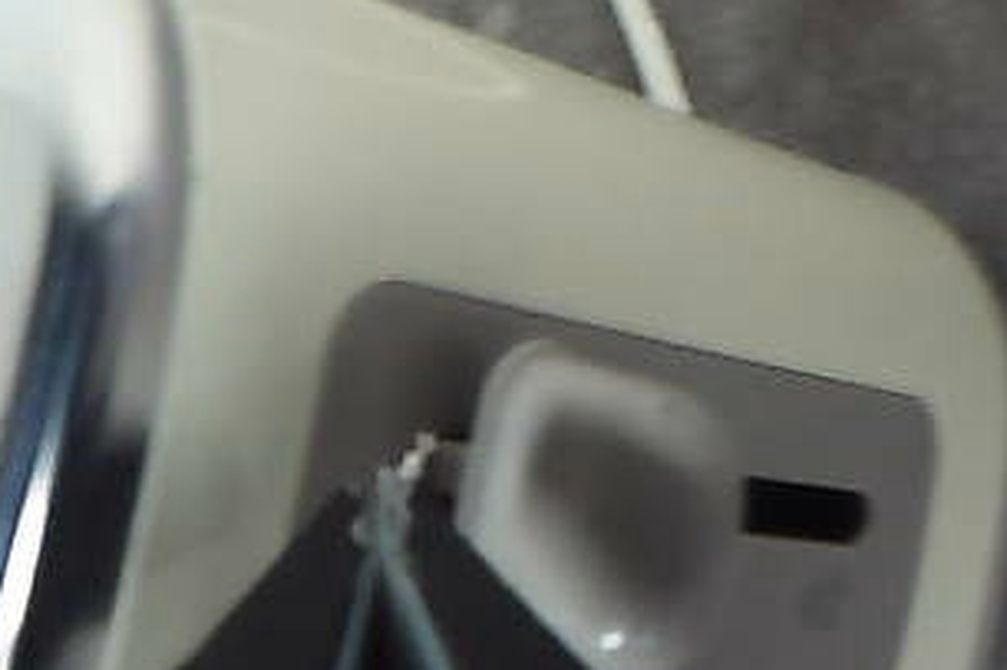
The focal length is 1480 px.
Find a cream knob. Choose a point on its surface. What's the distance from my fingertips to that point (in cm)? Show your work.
Where the fingertips would meet: pixel (404, 515), depth ≈ 13.4 cm
Cream knob: pixel (619, 513), depth ≈ 13.9 cm
Ahead = object depth − fingertip depth = 13.9 − 13.4 = 0.5 cm
Right of the fingertips ≈ 2.0 cm
Down from the fingertips ≈ 0.1 cm
Distance = √(ahead² + right² + down²) = √(0.5² + 2.0² + 0.1²) = 2.1 cm
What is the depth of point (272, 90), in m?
0.146
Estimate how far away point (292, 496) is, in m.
0.143
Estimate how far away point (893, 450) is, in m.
0.203
